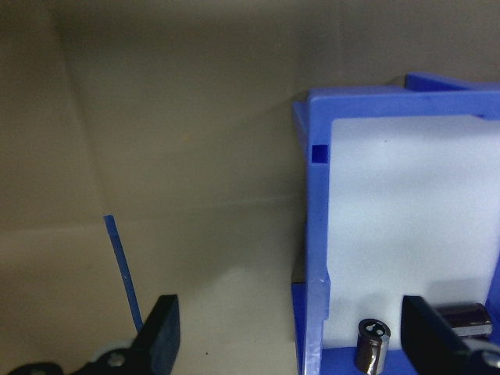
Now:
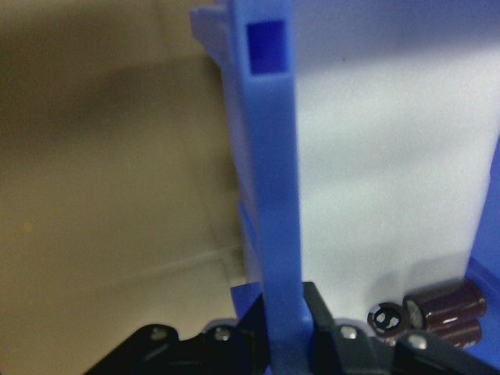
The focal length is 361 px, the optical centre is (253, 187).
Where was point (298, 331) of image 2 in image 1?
moved
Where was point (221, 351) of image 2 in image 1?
on the gripper
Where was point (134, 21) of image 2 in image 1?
out of view
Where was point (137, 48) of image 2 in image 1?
out of view
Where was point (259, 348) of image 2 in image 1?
on the gripper
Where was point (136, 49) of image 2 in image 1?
out of view
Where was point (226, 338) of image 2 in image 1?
on the gripper
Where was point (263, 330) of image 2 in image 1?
on the gripper
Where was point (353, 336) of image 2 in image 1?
on the gripper
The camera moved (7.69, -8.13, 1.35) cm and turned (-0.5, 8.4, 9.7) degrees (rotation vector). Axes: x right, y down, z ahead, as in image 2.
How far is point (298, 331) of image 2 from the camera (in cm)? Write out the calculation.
Same point in image 1: it moved, so can't triangulate
Depth: about 12.2 cm
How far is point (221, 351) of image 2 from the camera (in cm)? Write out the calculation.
Same point in image 1: it moves with the camera, so can't triangulate
Depth: about 10.3 cm
